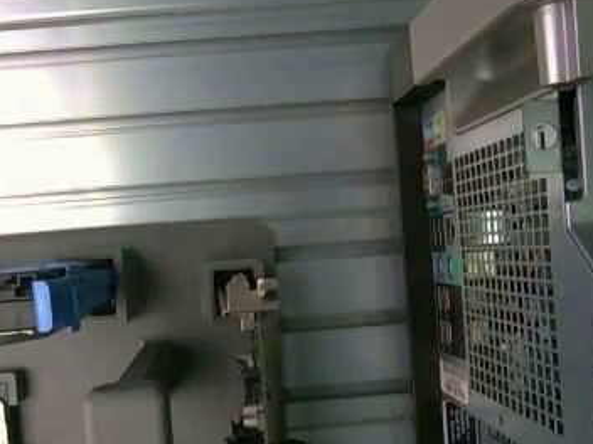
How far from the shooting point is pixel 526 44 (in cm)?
23.9

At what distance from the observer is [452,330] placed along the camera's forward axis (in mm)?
341

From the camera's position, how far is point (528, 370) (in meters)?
0.263

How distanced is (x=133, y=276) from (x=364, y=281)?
0.127 meters

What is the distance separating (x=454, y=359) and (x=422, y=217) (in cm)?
7.6

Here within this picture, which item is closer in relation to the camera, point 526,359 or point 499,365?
point 526,359

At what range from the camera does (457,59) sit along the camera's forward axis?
28.7 cm

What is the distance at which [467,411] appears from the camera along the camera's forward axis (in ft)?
1.073

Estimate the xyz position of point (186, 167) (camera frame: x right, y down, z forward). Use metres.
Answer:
(-0.061, -0.030, 0.367)

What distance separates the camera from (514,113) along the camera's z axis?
10.32 inches

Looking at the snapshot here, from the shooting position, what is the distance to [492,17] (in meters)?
0.242

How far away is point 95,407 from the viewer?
216 mm

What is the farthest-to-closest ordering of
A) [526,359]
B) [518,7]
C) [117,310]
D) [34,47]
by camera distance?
[34,47] → [117,310] → [526,359] → [518,7]

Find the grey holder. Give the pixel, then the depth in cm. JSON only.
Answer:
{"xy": [144, 417], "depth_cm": 21.7}

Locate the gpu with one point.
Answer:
(255,352)

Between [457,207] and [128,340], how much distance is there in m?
0.185

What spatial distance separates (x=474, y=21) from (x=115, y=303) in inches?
7.96

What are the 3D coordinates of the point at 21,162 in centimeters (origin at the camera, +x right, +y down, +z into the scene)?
(-15.2, -3.3, 35.6)

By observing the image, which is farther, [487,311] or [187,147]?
[187,147]
